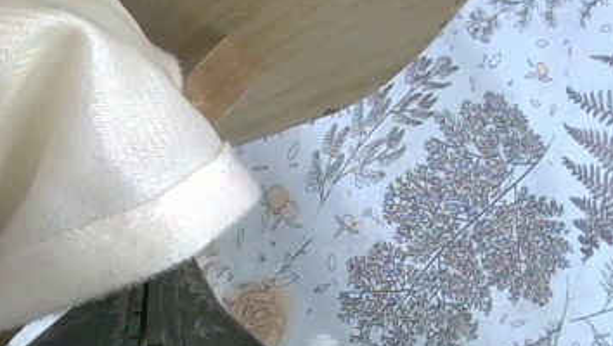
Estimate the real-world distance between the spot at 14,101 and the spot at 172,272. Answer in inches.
Around 1.5in.

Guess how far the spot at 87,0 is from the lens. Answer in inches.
Around 4.2in.

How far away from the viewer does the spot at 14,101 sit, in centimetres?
Around 9.9cm.

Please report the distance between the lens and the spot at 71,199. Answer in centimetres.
Around 10.3cm.

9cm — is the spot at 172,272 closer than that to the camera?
No.

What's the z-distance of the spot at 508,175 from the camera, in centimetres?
Around 38.8cm.

